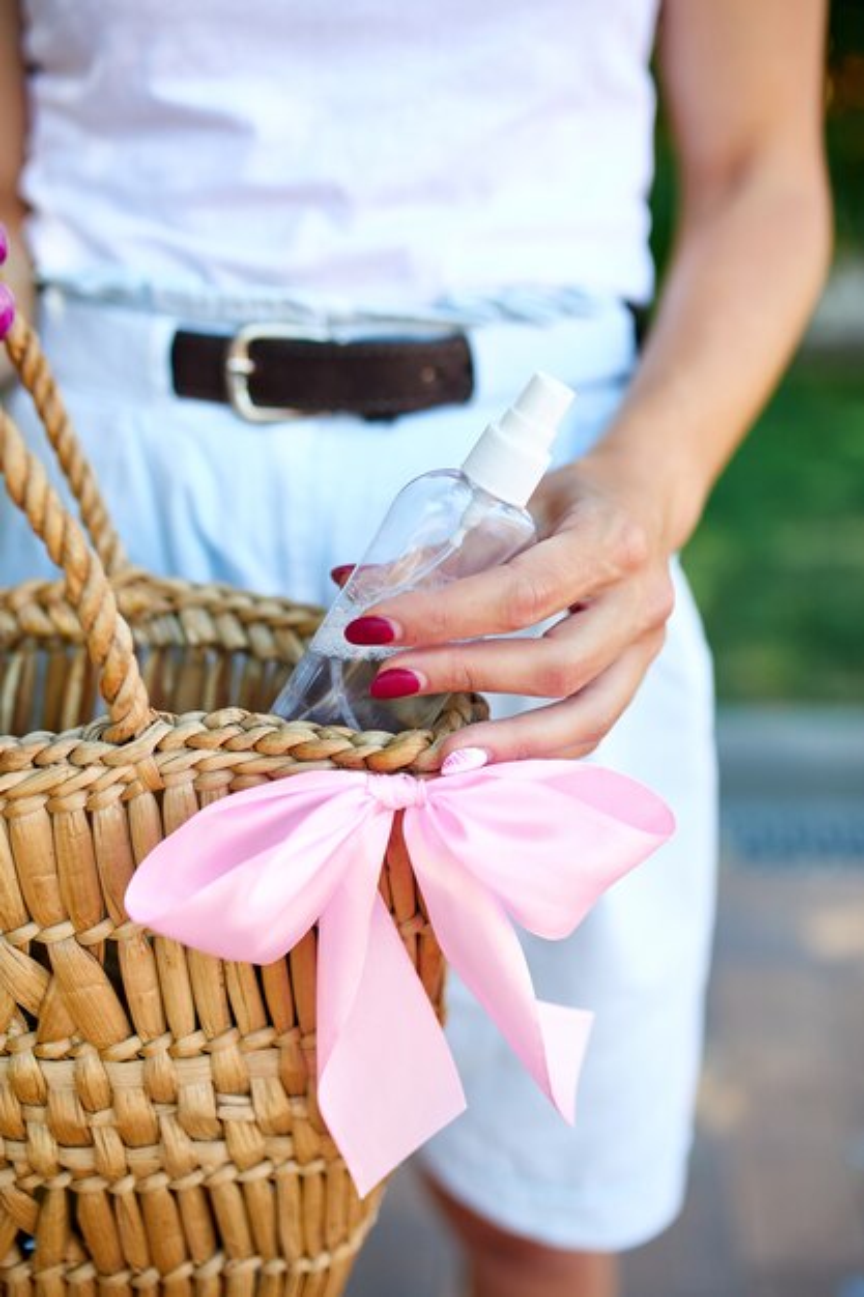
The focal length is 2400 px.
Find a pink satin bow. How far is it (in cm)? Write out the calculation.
Pixel: (363, 952)
Edges: (135, 918), (670, 831)
Apparent span = sqrt((670 - 135)^2 + (918 - 831)^2) = 542 px
Real span ≈ 17.6 cm
Depth = focal length * real span / apparent span = 2400 * 17.6 / 542 = 77.9 cm
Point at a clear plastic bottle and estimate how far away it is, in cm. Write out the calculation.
Pixel: (427, 560)
Edges: (311, 717), (560, 386)
Apparent span = sqrt((560 - 311)^2 + (717 - 386)^2) = 414 px
Real span ≈ 14.4 cm
Depth = focal length * real span / apparent span = 2400 * 14.4 / 414 = 83.5 cm
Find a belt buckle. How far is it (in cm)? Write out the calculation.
Pixel: (247, 367)
Edges: (249, 421), (266, 324)
Apparent span = sqrt((266 - 249)^2 + (421 - 324)^2) = 98 px
Real span ≈ 4.0 cm
Depth = focal length * real span / apparent span = 2400 * 4.0 / 98 = 98.0 cm
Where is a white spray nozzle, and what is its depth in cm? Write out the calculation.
Pixel: (521, 442)
Edges: (490, 492), (558, 382)
Apparent span = sqrt((558 - 490)^2 + (492 - 382)^2) = 129 px
Real span ≈ 4.3 cm
Depth = focal length * real span / apparent span = 2400 * 4.3 / 129 = 80.0 cm
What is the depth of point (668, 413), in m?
0.973
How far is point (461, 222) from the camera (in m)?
0.995
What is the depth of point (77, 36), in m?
0.994
